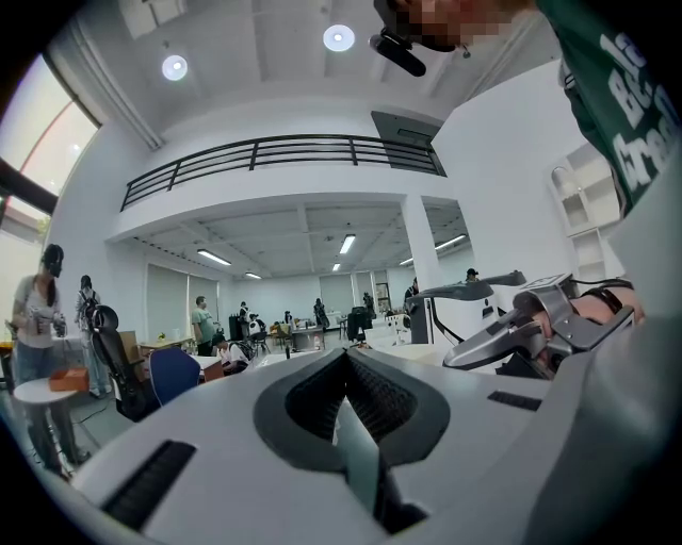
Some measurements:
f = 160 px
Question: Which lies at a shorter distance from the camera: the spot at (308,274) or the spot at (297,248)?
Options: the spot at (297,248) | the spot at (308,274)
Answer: the spot at (297,248)

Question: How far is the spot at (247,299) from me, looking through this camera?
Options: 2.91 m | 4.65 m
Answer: 4.65 m

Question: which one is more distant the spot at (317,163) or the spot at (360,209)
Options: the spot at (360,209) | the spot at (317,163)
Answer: the spot at (360,209)

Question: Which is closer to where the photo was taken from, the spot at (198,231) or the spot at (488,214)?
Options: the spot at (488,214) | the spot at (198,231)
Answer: the spot at (488,214)

